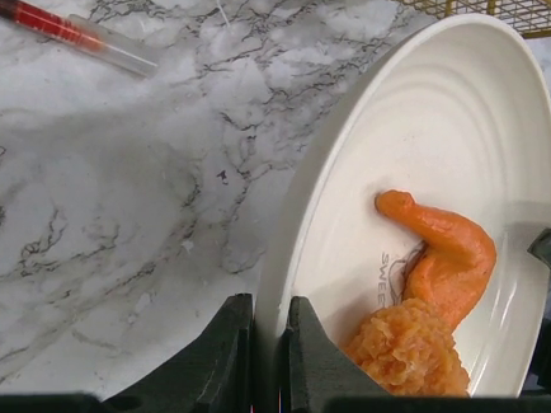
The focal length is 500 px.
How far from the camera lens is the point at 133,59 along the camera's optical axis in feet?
0.85

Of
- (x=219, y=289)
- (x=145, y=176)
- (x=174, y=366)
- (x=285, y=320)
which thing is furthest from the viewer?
(x=219, y=289)

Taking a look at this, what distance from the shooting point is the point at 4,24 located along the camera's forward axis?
224mm

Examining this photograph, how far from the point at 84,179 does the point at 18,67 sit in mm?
57

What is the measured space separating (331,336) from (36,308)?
160mm

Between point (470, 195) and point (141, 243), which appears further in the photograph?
point (141, 243)

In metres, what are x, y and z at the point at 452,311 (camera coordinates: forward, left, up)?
(0.190, -0.069, -0.041)

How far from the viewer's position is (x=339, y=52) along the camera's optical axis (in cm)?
35.4

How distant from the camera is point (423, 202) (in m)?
0.20

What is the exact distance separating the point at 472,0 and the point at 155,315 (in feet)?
1.24

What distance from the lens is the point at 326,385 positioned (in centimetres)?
7.8

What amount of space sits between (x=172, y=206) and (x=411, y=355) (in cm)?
16.9

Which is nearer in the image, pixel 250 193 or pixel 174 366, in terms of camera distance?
pixel 174 366

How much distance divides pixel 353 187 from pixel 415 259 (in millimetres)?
53

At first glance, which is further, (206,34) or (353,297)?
(206,34)

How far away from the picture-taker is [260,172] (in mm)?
323

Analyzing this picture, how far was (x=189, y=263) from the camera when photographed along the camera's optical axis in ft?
0.98

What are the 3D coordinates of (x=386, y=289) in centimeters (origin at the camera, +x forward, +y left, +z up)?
(18.4, -4.2, -3.1)

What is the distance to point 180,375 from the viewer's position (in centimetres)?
8.4

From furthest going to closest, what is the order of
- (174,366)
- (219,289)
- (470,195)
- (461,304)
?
1. (219,289)
2. (470,195)
3. (461,304)
4. (174,366)

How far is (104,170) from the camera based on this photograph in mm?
260

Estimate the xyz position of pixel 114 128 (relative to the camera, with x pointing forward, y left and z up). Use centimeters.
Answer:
(26.0, 8.2, 3.9)

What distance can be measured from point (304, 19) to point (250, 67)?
54 millimetres
